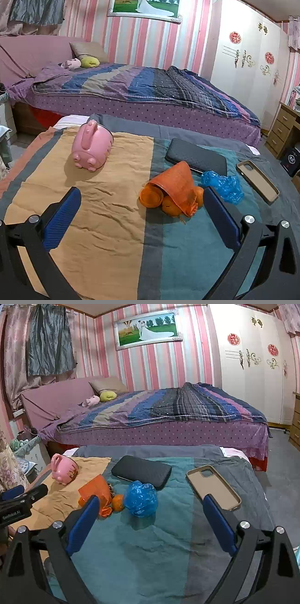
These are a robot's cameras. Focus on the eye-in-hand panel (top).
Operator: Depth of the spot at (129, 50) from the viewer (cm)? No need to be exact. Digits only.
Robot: 224
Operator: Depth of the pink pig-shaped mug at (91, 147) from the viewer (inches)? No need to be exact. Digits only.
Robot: 10
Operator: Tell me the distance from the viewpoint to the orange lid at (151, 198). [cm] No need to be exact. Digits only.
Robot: 23
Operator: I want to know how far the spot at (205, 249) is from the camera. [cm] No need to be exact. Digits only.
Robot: 18
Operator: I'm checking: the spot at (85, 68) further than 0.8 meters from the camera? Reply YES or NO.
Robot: YES.
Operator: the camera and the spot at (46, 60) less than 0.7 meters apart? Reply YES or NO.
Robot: NO.
